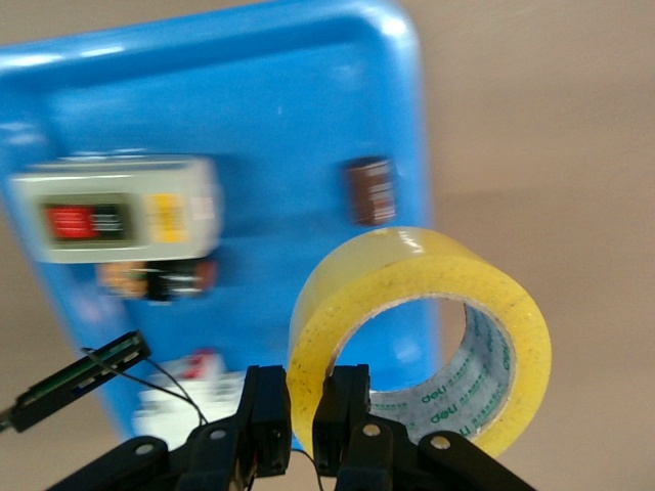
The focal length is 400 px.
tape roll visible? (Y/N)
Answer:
Y
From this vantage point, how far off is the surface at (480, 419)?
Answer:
In this image, the depth of the surface at (480, 419) is roughly 154 millimetres.
